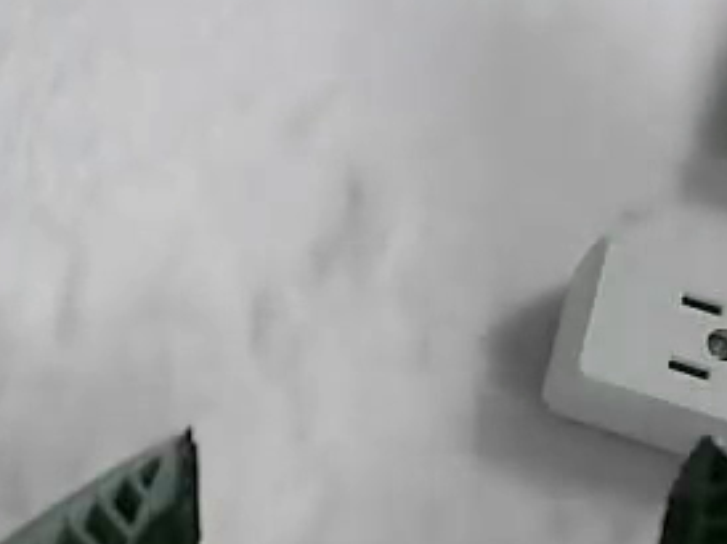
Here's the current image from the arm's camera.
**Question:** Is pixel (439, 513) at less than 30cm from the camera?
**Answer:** yes

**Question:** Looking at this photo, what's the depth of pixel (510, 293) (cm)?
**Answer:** The camera is 23.0cm from pixel (510, 293).

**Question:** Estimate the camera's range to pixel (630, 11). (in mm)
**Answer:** Roughly 258mm.

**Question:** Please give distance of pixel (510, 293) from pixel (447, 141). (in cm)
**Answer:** I'd say 3.4cm.

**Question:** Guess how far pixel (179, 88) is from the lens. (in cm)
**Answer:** That's 24.0cm.

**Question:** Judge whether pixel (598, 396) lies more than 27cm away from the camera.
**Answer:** no

